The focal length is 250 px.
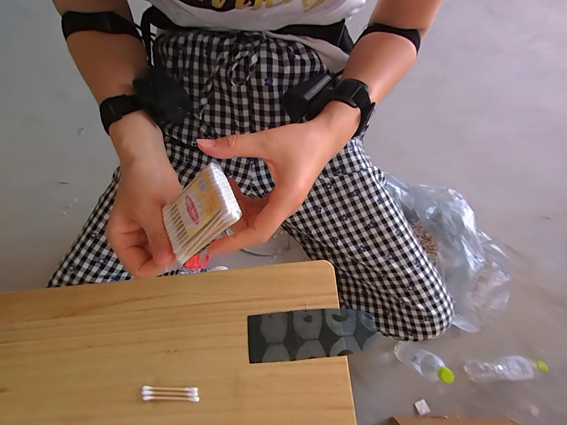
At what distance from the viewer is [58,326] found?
0.352 meters

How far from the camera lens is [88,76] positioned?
0.923ft

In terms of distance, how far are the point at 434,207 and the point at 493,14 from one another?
1.311 metres

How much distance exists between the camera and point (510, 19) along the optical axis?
1.303 metres

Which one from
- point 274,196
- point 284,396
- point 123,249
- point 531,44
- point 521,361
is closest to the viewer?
point 274,196

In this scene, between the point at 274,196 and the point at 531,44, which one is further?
the point at 531,44

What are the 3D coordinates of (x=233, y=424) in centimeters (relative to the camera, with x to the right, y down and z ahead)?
(-6.3, 26.9, 31.6)

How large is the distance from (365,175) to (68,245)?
5.197 feet

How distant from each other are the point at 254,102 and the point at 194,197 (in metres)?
0.178

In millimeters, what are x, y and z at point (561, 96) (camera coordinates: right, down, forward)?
(1274, -530, 1140)

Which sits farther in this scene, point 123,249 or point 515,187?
point 515,187

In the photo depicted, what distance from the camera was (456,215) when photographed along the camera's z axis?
71.5 centimetres

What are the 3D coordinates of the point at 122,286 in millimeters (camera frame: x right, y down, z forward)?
(-236, 109, 366)

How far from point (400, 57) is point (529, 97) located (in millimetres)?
1379

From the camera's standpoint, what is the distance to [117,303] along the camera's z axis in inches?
14.10

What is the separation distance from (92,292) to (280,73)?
40.3cm

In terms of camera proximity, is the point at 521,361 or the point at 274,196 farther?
the point at 521,361

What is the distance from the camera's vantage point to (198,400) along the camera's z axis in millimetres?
321

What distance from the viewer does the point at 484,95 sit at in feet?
3.953

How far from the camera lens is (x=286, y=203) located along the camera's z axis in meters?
0.202

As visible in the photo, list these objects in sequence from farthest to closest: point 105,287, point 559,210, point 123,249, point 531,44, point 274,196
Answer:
point 531,44, point 559,210, point 105,287, point 123,249, point 274,196

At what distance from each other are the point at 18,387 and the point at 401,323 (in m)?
0.560

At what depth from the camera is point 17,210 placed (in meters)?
1.069
